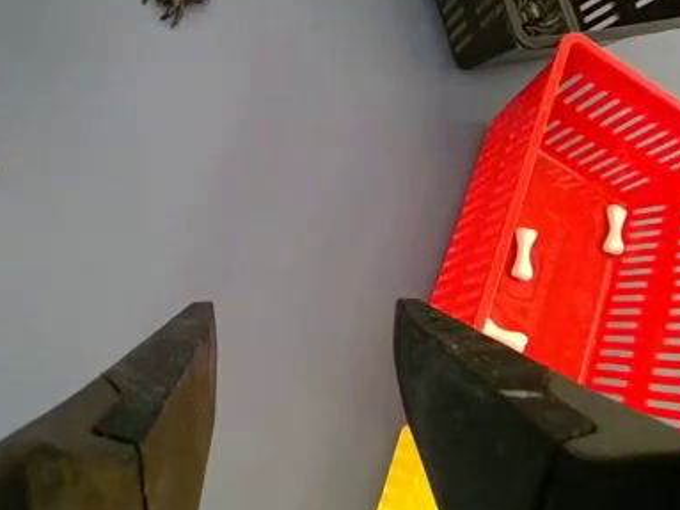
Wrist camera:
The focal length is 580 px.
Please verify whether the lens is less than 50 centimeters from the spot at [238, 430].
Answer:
Yes.
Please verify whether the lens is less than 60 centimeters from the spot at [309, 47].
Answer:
Yes.
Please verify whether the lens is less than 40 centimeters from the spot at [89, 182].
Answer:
Yes.
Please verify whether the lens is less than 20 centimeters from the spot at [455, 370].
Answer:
Yes.
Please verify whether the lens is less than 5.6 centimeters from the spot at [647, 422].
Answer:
No.
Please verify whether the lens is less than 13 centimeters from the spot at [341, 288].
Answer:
No.
